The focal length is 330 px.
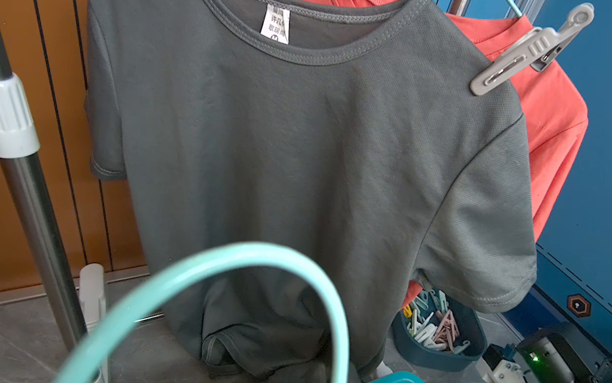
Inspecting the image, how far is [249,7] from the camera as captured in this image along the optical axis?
286 mm

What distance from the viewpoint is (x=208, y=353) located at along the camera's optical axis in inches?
20.39

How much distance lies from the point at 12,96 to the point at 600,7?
2.806 feet

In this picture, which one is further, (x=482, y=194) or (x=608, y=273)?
(x=608, y=273)

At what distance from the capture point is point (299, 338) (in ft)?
1.685

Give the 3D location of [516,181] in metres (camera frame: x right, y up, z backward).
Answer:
(0.169, 0.008, -0.251)

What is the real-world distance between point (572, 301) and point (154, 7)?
86.2cm

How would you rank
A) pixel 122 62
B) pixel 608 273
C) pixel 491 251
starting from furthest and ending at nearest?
pixel 608 273
pixel 122 62
pixel 491 251

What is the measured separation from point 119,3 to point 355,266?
31.9 cm

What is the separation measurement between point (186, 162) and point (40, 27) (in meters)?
0.233

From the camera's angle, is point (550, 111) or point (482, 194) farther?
point (550, 111)

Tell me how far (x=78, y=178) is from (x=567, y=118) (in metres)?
0.622

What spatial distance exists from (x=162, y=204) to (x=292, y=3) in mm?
251

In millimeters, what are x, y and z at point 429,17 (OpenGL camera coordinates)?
(89, 117, -231)

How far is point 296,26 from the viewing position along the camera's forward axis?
279 mm

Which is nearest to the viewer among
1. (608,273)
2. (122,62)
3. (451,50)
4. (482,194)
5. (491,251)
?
(451,50)

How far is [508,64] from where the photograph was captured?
22.0 cm

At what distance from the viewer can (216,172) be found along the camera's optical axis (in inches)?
14.90

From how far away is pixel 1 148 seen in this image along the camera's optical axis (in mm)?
243

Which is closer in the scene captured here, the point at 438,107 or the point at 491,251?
the point at 438,107

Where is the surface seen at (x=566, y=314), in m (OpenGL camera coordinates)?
(0.561, -0.247, -0.665)

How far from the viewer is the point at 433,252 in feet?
0.980

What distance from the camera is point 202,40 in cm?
30.6
